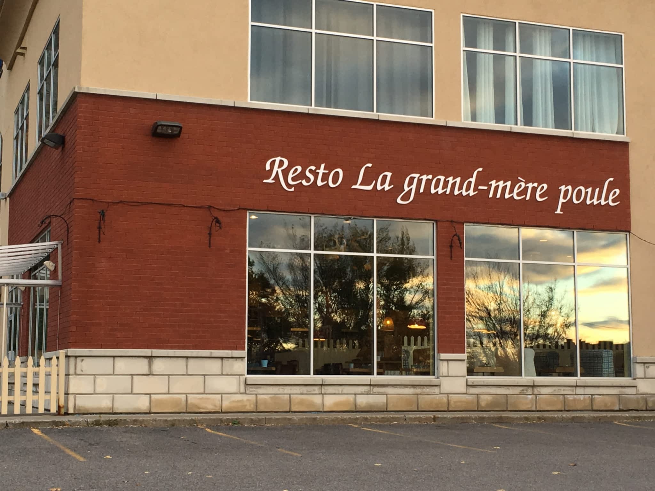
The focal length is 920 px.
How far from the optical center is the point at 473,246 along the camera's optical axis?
701 inches

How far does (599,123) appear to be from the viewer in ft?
62.5

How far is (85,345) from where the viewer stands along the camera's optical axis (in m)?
15.2

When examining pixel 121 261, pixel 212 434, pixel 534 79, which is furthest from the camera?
pixel 534 79

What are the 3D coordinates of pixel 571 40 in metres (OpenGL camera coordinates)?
(5.03, 4.23, -18.95)

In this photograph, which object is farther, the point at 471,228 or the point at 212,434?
the point at 471,228

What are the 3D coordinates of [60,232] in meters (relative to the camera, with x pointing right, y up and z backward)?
(-4.81, 0.24, -16.55)

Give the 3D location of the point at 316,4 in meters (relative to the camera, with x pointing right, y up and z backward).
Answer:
(-0.21, 4.54, -17.31)

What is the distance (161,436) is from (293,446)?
2.09m

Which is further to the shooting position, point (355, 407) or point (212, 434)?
point (355, 407)

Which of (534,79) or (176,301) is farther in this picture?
(534,79)

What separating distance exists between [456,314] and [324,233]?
2.98 meters

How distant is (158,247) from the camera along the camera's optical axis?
15.8 metres

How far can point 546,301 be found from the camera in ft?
59.8

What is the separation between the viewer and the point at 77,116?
51.6ft

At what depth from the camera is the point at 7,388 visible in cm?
1448

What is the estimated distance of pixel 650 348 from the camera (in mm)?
18734

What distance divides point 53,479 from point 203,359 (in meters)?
6.96

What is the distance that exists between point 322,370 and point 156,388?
118 inches

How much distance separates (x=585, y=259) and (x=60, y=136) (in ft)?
34.3

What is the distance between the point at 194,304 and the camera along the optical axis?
15.9 m

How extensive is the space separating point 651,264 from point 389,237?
18.9 ft

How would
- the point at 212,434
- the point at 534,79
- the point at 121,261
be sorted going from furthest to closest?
the point at 534,79 > the point at 121,261 > the point at 212,434
